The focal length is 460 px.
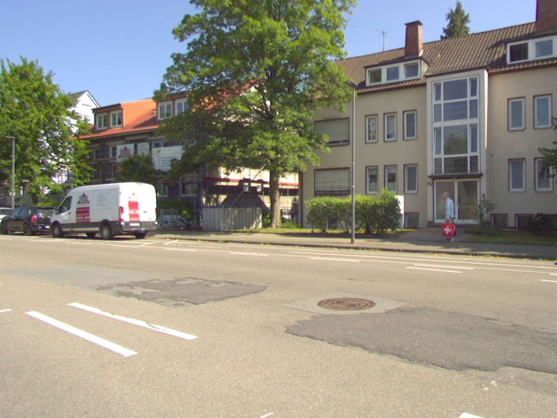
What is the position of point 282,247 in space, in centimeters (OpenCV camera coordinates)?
(17, 138, 1689)

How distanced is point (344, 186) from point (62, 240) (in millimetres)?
14602

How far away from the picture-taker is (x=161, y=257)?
44.4 ft

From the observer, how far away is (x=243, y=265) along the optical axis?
36.6ft

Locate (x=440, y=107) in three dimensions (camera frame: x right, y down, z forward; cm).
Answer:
(794, -483, 2176)

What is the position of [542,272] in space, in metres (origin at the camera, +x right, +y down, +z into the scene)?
(5.64, 1.33, 9.45)

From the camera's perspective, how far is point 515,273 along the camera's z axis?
951 centimetres

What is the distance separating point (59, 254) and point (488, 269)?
1271cm

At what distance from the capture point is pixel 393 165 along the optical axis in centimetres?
2447

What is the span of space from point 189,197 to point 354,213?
58.1 feet

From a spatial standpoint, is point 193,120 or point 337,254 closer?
point 337,254

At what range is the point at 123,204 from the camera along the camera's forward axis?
2053cm

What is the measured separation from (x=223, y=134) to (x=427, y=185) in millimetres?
12786

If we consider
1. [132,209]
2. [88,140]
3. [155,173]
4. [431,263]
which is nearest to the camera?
[431,263]

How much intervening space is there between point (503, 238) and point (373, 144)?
31.8 feet

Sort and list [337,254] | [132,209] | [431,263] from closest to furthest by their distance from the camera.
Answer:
[431,263], [337,254], [132,209]

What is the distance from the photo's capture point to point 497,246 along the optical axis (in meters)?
15.1

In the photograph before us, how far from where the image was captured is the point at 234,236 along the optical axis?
21.7 m

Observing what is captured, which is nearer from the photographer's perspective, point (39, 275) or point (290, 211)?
point (39, 275)

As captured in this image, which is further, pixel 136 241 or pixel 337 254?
pixel 136 241

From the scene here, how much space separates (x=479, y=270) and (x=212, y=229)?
52.8 ft

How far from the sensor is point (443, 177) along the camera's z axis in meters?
21.4

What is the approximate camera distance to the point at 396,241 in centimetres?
1724
